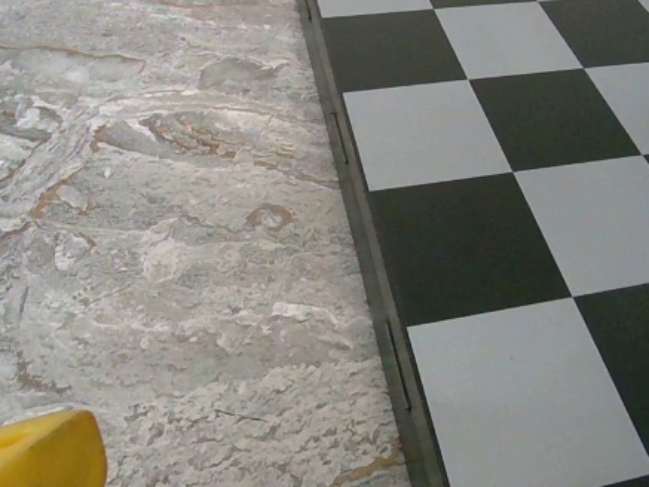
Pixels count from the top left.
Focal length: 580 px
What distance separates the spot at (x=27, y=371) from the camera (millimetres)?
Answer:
approximately 168 mm
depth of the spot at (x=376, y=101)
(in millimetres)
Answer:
approximately 171 mm
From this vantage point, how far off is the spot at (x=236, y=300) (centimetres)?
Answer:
approximately 17.9 cm
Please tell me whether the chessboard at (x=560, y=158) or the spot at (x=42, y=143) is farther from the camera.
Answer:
the spot at (x=42, y=143)
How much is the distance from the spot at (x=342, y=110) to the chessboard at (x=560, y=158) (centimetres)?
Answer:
approximately 6.4 cm
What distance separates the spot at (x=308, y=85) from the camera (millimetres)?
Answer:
approximately 237 mm
